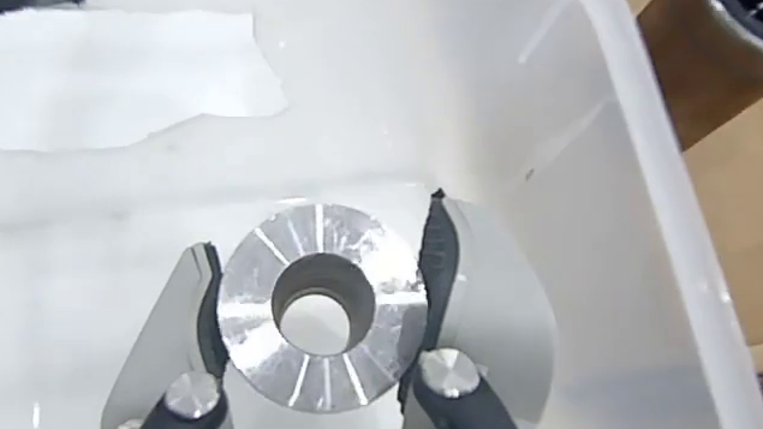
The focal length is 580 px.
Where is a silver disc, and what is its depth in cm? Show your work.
Position in the image: (264, 345)
Opposite edges: (304, 411), (340, 206)
Span in the image = sqrt((340 - 304)^2 + (411 - 206)^2) = 208 px
Real span ≈ 3.9 cm
Distance = focal length * real span / span in the image = 580 * 3.9 / 208 = 10.9 cm
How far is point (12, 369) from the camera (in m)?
0.180
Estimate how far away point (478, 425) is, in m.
0.081
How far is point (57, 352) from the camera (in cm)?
18.3
